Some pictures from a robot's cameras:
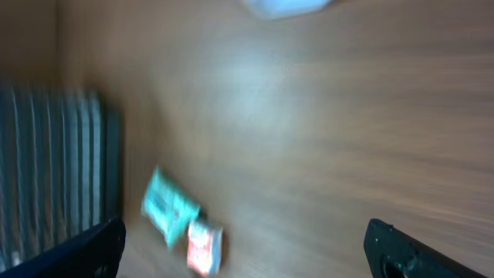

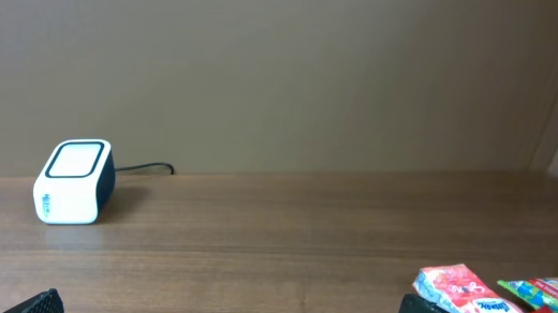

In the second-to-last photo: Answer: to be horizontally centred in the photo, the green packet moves right.
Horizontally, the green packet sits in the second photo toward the right.
